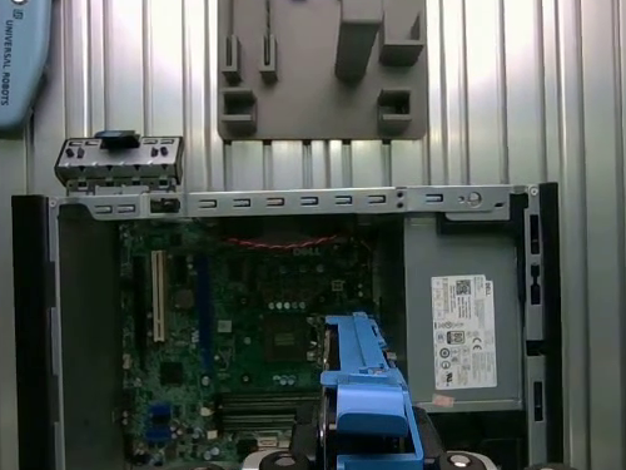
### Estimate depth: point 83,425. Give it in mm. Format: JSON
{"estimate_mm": 371}

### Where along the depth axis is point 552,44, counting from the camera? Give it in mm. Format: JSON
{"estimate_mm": 488}

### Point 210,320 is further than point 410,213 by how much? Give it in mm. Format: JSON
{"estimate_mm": 149}

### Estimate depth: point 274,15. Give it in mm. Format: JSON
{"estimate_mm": 485}

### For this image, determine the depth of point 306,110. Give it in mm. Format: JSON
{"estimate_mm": 487}

